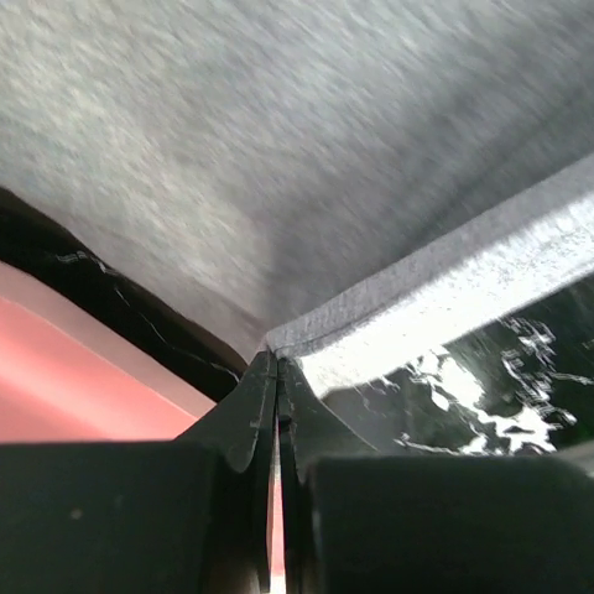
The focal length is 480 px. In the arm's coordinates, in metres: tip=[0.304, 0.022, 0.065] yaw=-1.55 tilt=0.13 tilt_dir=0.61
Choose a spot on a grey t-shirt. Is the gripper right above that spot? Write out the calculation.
Grey t-shirt: pixel (259, 147)
Where the gripper would land: (291, 250)
Error right in the image ≈ -0.012 m
Error up in the image ≈ 0.043 m
Image right, in the arm's axes = (cos(yaw), sin(yaw)) = (cos(-1.55), sin(-1.55)) = (0.021, -1.000)
Image up, in the arm's axes = (-sin(yaw), cos(yaw)) = (1.000, 0.021)
Move = error right · image right + error up · image up = -0.012 · (0.021, -1.000) + 0.043 · (1.000, 0.021) = (0.043, 0.013) m
Goal = tip + move = (0.304, 0.022) + (0.043, 0.013) = (0.347, 0.035) m
Distance to move = √(0.043² + 0.013²) = 0.045 m
Lined up (within 0.02 m)? 0.045 ≥ 0.02, so no
